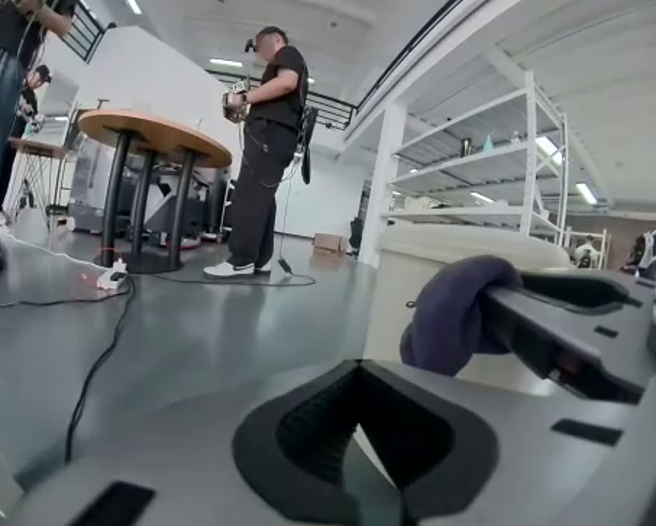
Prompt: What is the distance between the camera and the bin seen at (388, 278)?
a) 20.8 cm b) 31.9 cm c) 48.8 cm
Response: b)

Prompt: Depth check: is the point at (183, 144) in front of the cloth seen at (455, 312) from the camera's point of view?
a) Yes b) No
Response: b)

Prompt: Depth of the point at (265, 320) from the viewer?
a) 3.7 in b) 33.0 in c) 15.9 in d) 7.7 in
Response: b)

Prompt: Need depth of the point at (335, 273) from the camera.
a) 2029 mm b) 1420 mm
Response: a)

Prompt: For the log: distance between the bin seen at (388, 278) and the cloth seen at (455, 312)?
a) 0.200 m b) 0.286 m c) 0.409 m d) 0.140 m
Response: a)

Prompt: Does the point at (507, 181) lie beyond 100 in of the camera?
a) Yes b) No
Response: b)

